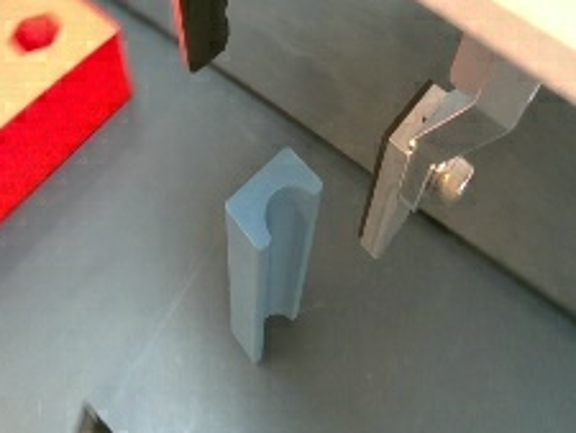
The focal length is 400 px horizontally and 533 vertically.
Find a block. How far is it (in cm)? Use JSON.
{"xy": [285, 183], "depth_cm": 17.4}
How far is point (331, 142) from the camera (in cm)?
30.7
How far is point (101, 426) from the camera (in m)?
0.159
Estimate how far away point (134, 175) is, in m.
0.298
